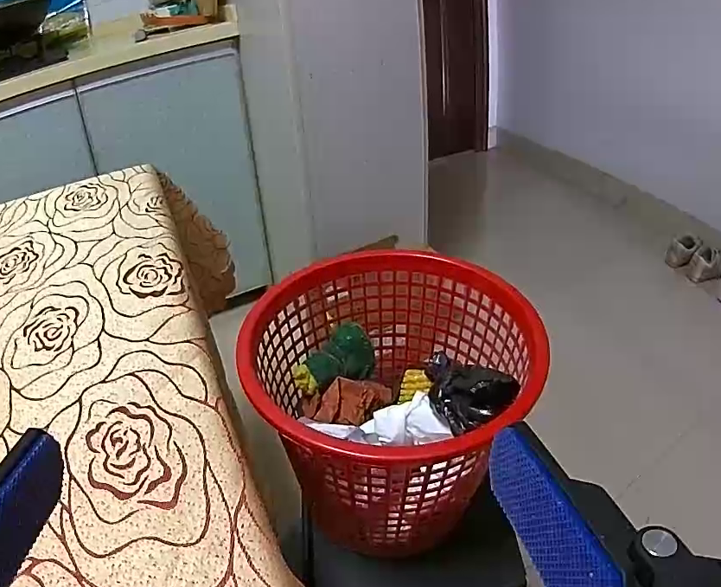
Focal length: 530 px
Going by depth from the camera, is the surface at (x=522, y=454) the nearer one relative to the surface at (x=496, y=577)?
yes

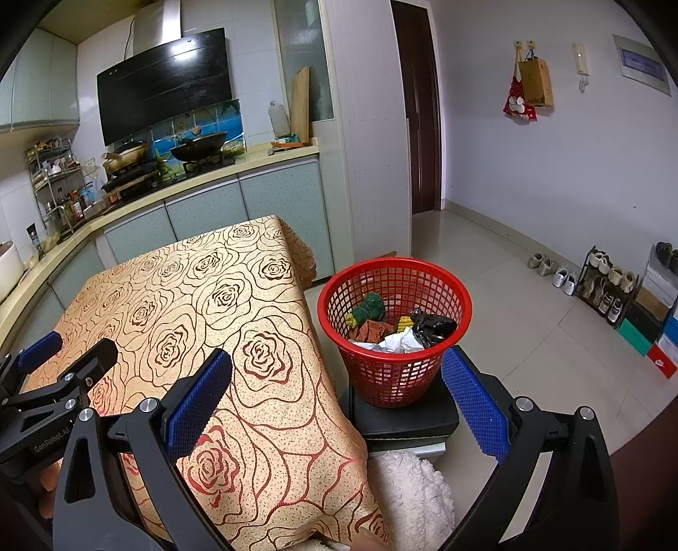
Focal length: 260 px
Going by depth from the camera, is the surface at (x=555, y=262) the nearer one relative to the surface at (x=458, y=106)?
yes

